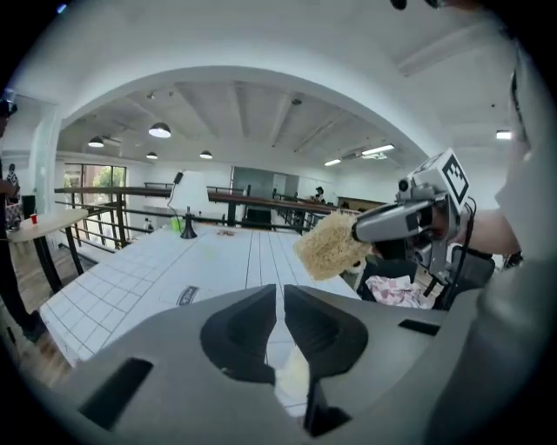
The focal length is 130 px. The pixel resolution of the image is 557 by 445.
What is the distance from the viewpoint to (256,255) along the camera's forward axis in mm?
631

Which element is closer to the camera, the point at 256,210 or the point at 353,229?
the point at 353,229

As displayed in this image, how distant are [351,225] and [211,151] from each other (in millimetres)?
6361

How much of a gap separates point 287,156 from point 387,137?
12.984ft

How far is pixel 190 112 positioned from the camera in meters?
2.890

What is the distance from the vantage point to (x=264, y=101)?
2824 millimetres

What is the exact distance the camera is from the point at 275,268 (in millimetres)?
546

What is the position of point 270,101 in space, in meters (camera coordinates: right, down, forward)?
(-0.227, -3.250, 2.811)

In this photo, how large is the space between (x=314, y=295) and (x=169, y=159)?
23.129ft

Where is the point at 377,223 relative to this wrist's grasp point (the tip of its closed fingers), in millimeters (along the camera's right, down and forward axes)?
(101, -51, 16)

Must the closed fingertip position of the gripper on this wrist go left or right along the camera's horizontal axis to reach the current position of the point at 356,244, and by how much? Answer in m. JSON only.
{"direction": "right", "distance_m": 0.084}

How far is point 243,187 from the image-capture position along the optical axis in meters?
5.733

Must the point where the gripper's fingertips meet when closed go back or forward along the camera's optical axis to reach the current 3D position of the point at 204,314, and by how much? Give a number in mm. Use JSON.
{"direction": "back", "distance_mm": 56}

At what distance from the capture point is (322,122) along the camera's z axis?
3.322m

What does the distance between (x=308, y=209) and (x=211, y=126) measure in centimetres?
522.8

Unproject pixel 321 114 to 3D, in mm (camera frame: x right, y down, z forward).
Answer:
(1179, -2955, 2933)

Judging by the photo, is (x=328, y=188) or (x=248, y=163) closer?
(x=248, y=163)

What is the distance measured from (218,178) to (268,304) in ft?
20.506

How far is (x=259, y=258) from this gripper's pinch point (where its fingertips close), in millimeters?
528

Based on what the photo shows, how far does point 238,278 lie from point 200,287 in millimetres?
133

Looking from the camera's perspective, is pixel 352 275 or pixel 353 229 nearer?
pixel 353 229

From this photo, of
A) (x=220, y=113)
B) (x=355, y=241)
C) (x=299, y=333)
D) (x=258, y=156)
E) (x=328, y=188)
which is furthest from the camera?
(x=328, y=188)

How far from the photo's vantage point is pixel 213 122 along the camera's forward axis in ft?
12.301

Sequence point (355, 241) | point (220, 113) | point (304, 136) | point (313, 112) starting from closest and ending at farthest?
1. point (355, 241)
2. point (313, 112)
3. point (220, 113)
4. point (304, 136)

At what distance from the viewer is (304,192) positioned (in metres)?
5.998

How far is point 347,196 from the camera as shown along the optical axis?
557.2 cm

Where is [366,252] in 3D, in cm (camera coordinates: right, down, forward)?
(10.8, 3.8, 14.1)
